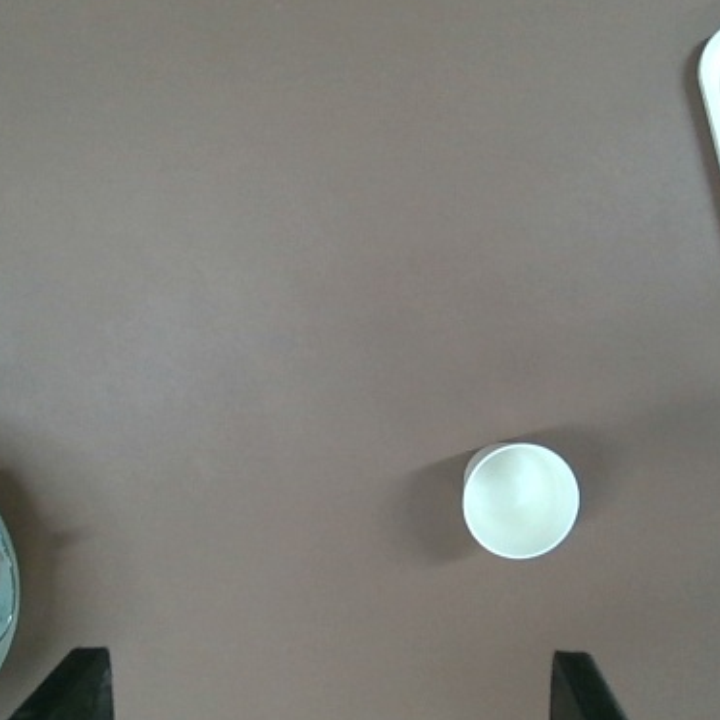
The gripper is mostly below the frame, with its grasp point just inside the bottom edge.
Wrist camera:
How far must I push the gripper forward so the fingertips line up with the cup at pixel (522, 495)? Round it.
Around 35 centimeters

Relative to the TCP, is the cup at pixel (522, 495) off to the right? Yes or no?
Yes

